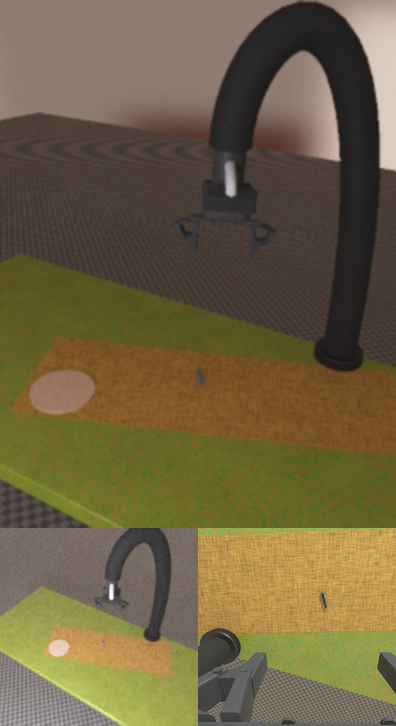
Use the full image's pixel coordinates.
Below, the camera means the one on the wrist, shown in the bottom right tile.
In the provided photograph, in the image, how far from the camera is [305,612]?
1.129 ft

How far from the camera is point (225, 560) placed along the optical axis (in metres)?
0.321

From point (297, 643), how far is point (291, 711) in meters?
1.207

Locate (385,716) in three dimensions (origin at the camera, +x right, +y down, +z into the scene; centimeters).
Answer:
(78.4, 79.0, 129.1)

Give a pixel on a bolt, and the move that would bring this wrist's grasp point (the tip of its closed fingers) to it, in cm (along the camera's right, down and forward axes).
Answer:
(324,599), offset (4.0, -8.4, 21.6)

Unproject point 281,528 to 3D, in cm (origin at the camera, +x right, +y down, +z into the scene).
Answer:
(-3.0, -18.8, 29.2)

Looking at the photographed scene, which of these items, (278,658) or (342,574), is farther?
(278,658)

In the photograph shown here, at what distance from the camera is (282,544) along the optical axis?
0.301 metres

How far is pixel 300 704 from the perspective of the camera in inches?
51.76

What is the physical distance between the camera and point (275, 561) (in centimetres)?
31.3

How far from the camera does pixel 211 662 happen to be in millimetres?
298

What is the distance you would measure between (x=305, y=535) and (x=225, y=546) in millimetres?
161

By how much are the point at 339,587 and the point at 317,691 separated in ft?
3.681

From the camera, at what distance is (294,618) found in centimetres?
35.1

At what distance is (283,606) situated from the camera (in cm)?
34.3

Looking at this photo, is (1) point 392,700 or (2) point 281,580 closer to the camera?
(2) point 281,580

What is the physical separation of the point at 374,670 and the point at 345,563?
0.273 meters

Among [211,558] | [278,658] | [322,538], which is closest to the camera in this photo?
[322,538]
